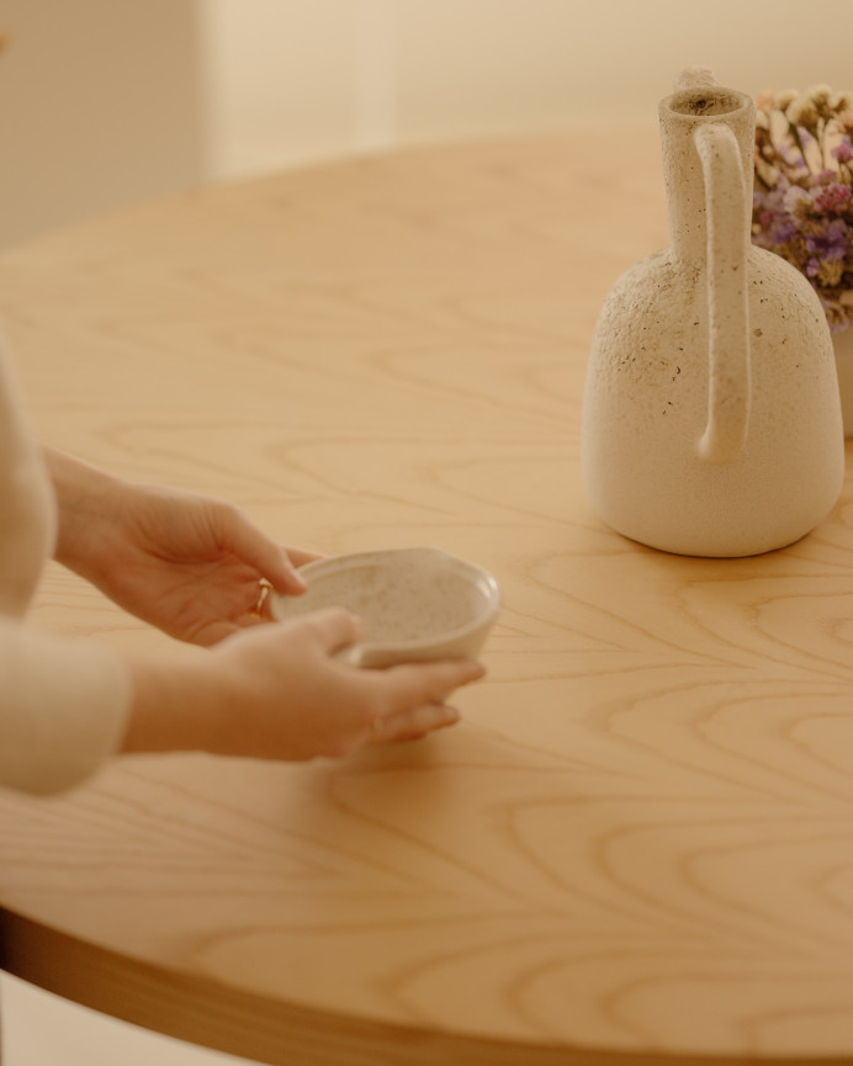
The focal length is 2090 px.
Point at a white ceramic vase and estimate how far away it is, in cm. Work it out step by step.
Position in the image: (711, 364)
Opposite edges: (700, 72), (719, 556)
Span in the image = √((719 - 700)² + (556 - 72)²) = 484 px
True span ≈ 26.2 cm
Depth = focal length × true span / span in the image = 2090 × 26.2 / 484 = 113.1 cm
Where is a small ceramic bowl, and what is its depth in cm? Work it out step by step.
Position in the image: (402, 604)
Opposite edges: (271, 594), (496, 614)
Span in the image = √((496 - 271)² + (614 - 594)²) = 226 px
True span ≈ 11.4 cm
Depth = focal length × true span / span in the image = 2090 × 11.4 / 226 = 105.4 cm
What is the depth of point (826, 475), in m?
1.16
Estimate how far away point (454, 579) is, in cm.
105.0
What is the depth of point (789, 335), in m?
1.12
